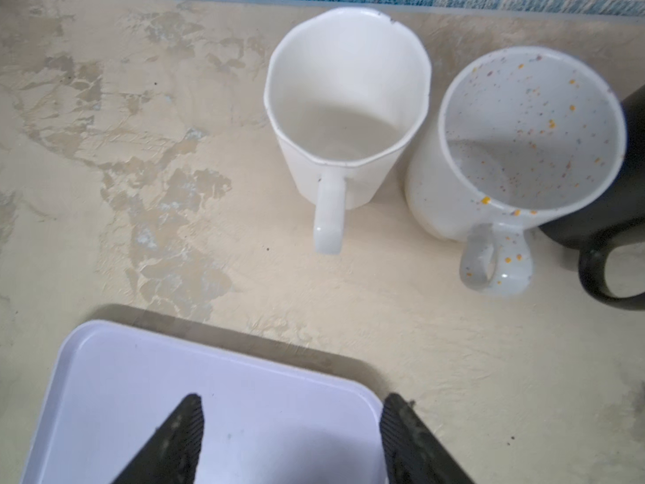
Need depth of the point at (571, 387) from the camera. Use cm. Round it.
23 cm
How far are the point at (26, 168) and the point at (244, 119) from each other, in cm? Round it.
23 cm
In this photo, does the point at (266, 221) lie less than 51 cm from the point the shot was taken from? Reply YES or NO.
YES
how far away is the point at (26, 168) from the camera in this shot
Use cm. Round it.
27 cm
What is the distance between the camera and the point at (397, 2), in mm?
318 mm
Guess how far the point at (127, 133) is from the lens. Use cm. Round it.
27 cm
